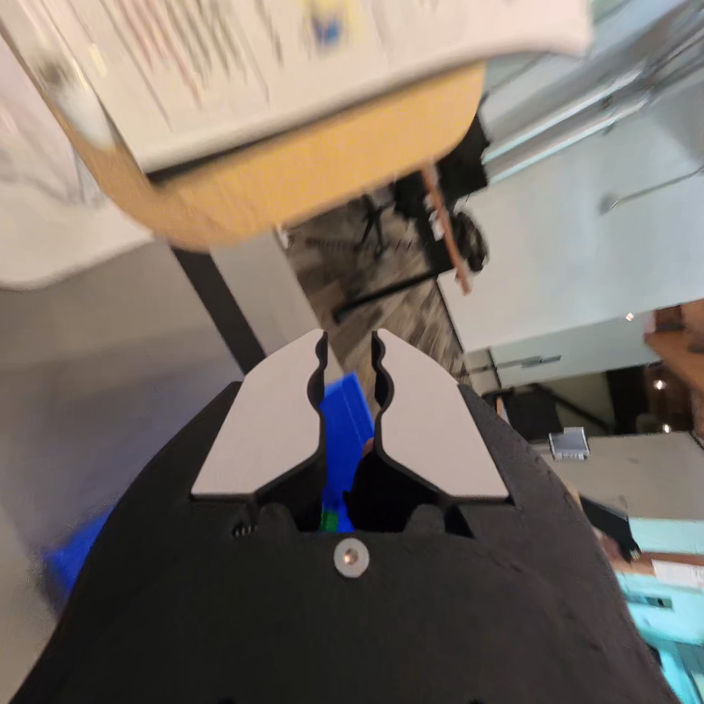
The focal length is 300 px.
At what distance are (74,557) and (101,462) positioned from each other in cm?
7.7

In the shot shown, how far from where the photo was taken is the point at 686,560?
2.841 meters

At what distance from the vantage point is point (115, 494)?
23.9 cm

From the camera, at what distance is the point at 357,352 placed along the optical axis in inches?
81.56

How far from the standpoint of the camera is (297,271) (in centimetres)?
170.7

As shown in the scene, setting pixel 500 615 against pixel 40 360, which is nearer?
pixel 500 615

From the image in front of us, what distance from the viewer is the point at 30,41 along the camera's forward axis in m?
0.111

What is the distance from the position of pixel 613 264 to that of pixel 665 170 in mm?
971

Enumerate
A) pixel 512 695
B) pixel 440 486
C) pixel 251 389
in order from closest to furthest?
pixel 512 695
pixel 440 486
pixel 251 389

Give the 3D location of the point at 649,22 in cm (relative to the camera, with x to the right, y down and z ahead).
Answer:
(233.9, -258.9, 231.9)

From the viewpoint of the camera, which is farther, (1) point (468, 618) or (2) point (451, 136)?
(2) point (451, 136)

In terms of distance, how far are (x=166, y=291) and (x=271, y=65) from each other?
9.35 inches

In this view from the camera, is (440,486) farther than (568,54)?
No

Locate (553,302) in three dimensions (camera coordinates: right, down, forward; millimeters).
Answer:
(2709, -669, 3978)

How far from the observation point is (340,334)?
6.387 feet

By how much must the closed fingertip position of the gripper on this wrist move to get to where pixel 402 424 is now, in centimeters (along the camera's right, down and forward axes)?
(1.4, 2.8, -6.4)

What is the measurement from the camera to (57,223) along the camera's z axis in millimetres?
246

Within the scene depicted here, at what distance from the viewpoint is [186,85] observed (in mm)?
142

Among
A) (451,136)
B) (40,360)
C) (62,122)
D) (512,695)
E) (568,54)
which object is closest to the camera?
(512,695)

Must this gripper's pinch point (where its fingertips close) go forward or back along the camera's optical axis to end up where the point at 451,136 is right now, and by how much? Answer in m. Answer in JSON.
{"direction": "forward", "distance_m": 0.047}

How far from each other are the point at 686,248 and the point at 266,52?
4944 millimetres

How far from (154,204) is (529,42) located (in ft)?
0.897

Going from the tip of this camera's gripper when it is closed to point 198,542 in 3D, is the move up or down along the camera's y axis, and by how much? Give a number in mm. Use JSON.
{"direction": "down", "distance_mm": 44}

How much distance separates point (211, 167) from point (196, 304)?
8.54 inches

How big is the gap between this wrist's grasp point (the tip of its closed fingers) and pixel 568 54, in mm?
325

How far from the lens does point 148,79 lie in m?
0.136

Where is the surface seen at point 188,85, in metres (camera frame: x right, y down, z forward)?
(-0.079, -0.128, 0.142)
